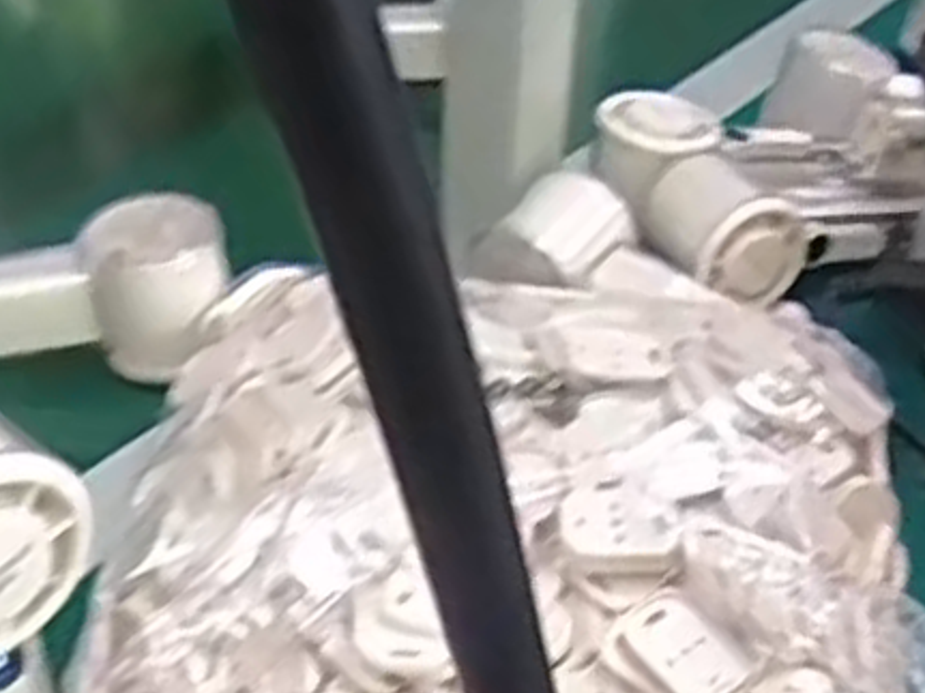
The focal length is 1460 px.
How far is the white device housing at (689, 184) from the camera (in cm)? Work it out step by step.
Edge pixels: (609, 96), (780, 298)
Physical size: about 12.1 cm
Size in pixels = sqrt((780 - 609)^2 + (298 - 96)^2) = 265 px
Depth = focal length * physical size / size in pixels = 1460 * 12.1 / 265 = 66.7 cm
